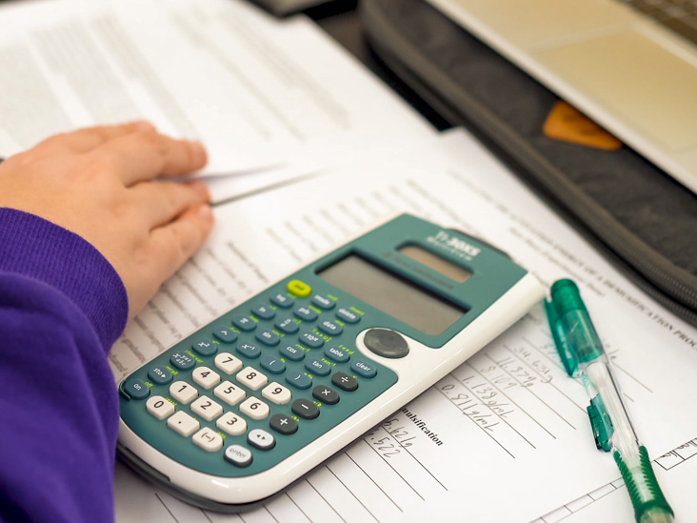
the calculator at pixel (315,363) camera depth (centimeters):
43
